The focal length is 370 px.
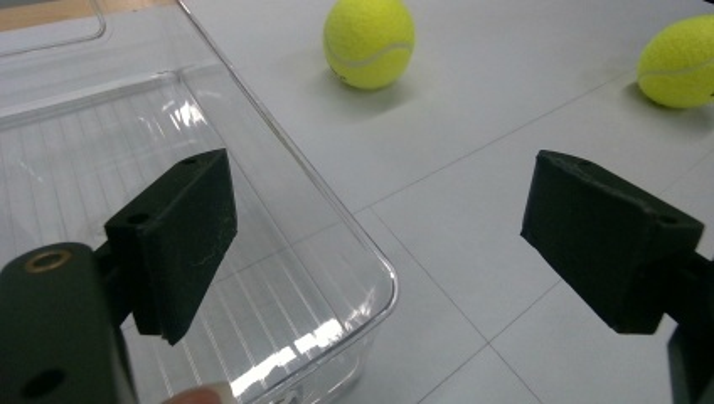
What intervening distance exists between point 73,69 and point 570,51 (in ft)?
1.38

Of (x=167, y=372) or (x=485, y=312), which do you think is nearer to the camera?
(x=167, y=372)

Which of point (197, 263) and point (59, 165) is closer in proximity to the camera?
point (197, 263)

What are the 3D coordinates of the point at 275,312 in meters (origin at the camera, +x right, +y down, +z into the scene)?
(-0.037, 0.050, 0.166)

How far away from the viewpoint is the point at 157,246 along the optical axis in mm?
67

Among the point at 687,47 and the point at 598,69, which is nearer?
the point at 687,47

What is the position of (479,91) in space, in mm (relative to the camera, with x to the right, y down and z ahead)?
(97, -88, 290)

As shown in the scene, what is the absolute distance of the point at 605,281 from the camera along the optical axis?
0.252 ft

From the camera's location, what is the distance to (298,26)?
33.4 centimetres

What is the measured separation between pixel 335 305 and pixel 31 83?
26.5cm

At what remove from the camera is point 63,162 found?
21.1 cm

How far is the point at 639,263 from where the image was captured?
6.9cm

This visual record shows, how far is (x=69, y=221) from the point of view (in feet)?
0.61

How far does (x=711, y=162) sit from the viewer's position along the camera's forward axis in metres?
0.26

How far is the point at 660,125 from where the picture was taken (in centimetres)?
28.4

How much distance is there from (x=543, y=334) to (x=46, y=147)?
29.4 cm

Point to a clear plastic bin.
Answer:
(108, 169)

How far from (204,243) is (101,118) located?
210mm
